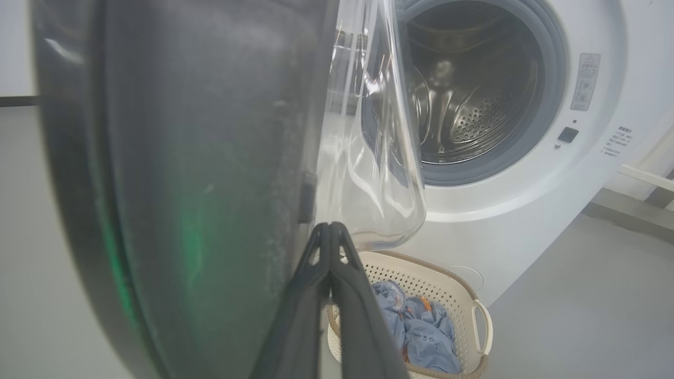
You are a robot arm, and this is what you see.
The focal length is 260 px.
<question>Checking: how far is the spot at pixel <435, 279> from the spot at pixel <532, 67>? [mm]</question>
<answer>423 millimetres</answer>
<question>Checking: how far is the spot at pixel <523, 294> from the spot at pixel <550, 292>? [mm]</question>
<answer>97 millimetres</answer>
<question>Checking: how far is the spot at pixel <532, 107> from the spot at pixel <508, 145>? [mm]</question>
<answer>68 millimetres</answer>
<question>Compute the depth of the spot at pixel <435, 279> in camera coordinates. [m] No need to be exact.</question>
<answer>0.55 metres</answer>
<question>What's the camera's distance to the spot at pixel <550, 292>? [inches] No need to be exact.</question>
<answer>28 inches</answer>
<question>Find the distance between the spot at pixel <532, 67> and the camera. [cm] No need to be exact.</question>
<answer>37 centimetres</answer>
